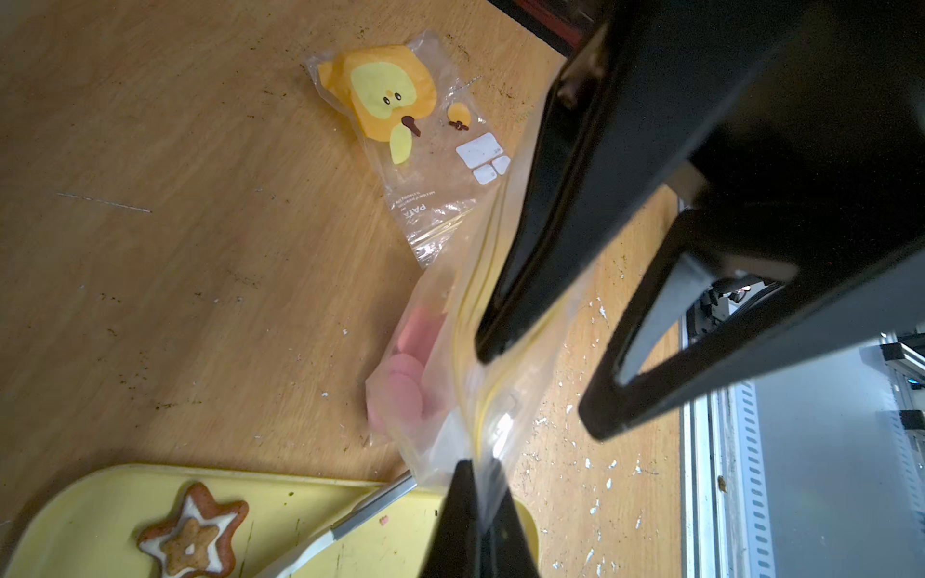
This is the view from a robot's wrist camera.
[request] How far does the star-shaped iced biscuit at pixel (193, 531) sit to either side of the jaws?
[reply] Left 0.163 metres
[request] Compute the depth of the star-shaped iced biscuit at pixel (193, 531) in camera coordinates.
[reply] 0.187 metres
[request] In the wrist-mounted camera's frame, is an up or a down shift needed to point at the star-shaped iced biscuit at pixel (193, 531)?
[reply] Down
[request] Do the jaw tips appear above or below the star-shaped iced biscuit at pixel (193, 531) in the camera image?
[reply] Above
